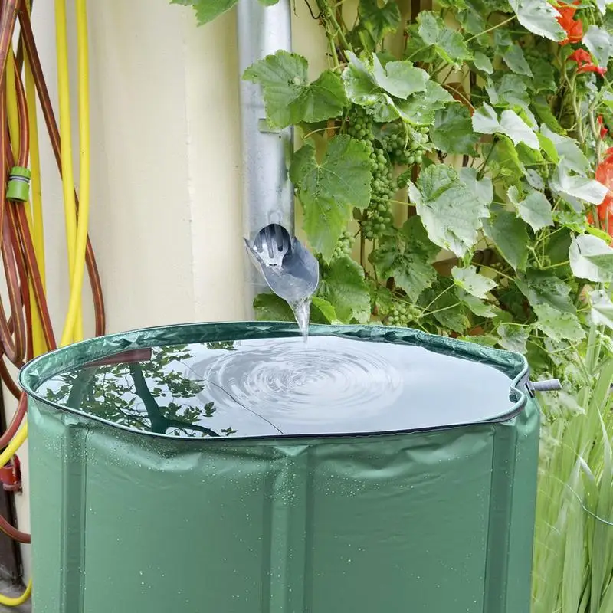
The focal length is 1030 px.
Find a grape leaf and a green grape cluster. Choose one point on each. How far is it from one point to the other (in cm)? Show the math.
Grape leaf: at (331, 188), depth ≈ 151.1 cm
Green grape cluster: at (379, 196), depth ≈ 165.0 cm
Gap across the image ≈ 8.1 cm
Depth gap = 165.0 − 151.1 = 13.9 cm
Total distance = √(gap across the image² + depth gap²) = √(8.1² + 13.9²) = 16.1 cm
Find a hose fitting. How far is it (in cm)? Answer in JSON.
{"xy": [18, 185], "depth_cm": 155.6}
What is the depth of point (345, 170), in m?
1.519
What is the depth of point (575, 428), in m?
1.479
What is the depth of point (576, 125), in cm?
213.0
